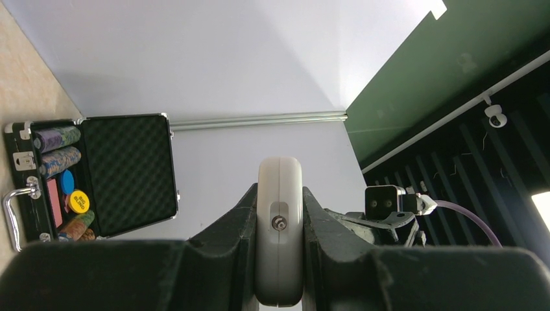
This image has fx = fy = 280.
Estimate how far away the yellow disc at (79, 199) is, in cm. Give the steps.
Actual size ~ 5.1 cm
Opposite edges: (79, 190), (79, 213)
Size in the image = 213 - 190 = 23 px
Distance from the camera = focal length * actual size / size in the image = 280 * 5.1 / 23 = 62.1 cm
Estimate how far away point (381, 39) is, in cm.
83.1
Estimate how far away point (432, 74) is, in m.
1.778
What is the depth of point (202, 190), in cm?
94.3
